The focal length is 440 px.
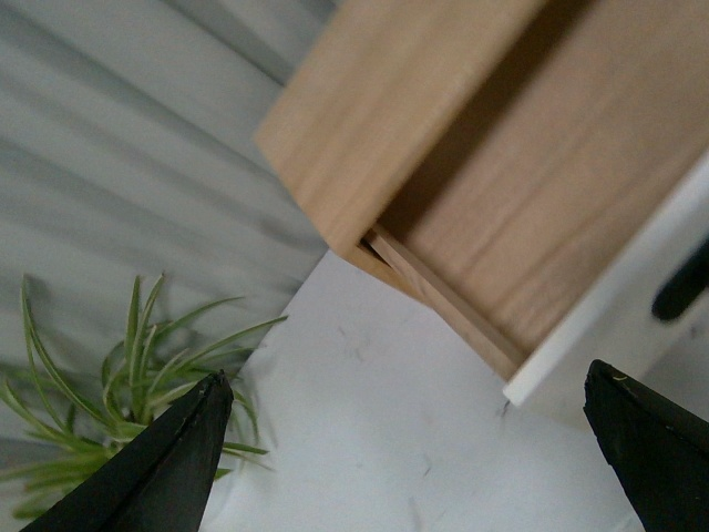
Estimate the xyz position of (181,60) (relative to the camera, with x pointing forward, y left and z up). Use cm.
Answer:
(43.9, 17.4, 21.2)

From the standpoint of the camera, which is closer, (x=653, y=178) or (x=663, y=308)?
(x=663, y=308)

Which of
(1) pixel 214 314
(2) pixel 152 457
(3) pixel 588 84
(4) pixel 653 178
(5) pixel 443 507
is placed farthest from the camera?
(1) pixel 214 314

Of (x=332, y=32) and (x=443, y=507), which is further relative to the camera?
(x=332, y=32)

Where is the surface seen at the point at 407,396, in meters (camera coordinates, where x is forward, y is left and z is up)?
(0.453, -0.054, -0.127)

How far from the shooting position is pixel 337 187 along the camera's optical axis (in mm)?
304

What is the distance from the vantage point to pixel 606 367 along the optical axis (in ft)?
0.314

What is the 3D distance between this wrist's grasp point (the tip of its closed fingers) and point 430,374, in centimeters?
35.8

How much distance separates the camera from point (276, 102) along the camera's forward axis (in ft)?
1.527

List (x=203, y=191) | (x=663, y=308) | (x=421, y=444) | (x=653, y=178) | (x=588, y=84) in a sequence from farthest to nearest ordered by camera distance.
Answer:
(x=203, y=191)
(x=421, y=444)
(x=588, y=84)
(x=653, y=178)
(x=663, y=308)

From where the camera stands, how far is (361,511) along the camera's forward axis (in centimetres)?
43.6

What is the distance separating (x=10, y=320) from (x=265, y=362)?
1.034ft

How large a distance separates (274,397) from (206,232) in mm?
240

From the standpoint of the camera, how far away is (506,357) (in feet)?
0.664

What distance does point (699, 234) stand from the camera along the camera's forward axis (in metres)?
0.174

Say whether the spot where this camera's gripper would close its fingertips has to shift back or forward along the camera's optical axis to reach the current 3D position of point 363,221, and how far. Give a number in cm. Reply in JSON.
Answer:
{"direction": "forward", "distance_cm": 16.5}

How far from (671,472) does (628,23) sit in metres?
0.327

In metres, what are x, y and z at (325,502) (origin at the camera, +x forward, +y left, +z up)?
(0.473, 0.032, -0.248)

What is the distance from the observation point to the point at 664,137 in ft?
0.825

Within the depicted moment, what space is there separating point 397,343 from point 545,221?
24.8 cm

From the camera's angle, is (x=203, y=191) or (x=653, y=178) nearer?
(x=653, y=178)

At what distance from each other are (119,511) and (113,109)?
1.593 feet

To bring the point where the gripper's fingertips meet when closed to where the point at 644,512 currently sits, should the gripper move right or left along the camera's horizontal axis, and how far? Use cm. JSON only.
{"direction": "right", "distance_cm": 4.7}

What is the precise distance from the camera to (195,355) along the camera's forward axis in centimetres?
60.7

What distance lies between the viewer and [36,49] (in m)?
0.399

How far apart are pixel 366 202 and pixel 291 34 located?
0.299 metres

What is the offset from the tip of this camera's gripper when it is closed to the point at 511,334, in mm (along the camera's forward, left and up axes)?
(165, -86, -16)
